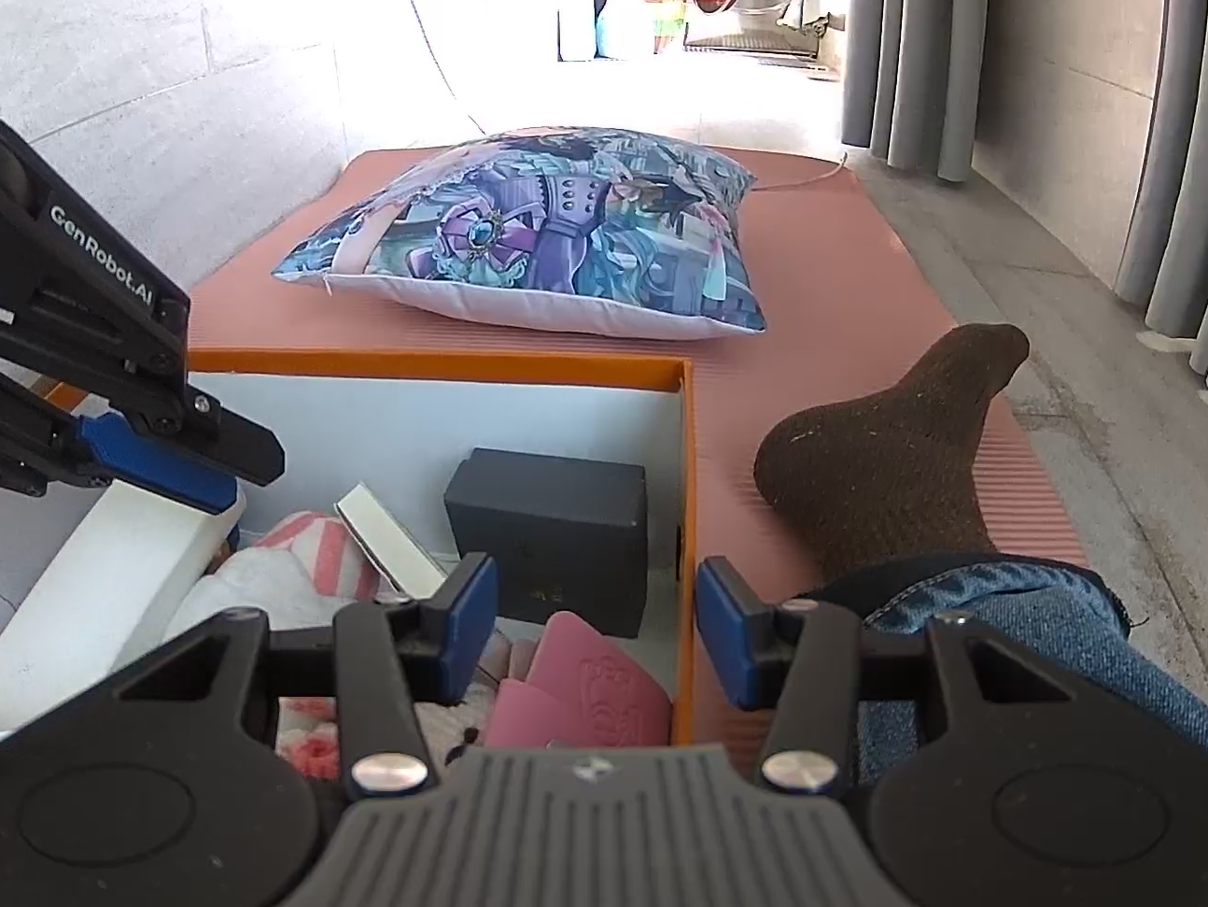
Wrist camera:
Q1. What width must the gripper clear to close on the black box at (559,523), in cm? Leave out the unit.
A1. 7.5

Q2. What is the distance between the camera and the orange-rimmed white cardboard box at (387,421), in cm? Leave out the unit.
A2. 28.7

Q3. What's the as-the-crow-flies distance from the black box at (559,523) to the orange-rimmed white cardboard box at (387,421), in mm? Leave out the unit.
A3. 90

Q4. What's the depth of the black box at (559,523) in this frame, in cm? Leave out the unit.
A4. 25.3

